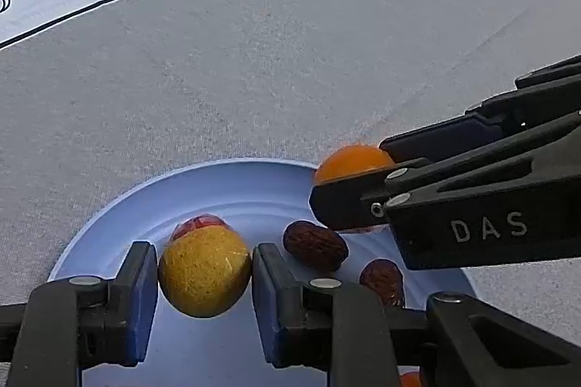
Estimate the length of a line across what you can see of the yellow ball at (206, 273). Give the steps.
Real size ≈ 2.2 cm
Edge pixels: (187, 233), (225, 311)
Size in pixels = sqrt((225 - 187)^2 + (311 - 233)^2) = 87 px
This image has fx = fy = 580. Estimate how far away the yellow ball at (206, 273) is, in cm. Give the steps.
Distance = focal length * real size / size in pixels = 580 * 2.2 / 87 = 14.7 cm
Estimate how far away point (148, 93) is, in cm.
36.0
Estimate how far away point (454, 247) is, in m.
0.131
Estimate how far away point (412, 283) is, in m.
0.263
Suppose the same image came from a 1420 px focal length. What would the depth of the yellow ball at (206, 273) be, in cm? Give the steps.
Distance = focal length * real size / size in pixels = 1420 * 2.2 / 87 = 35.9 cm
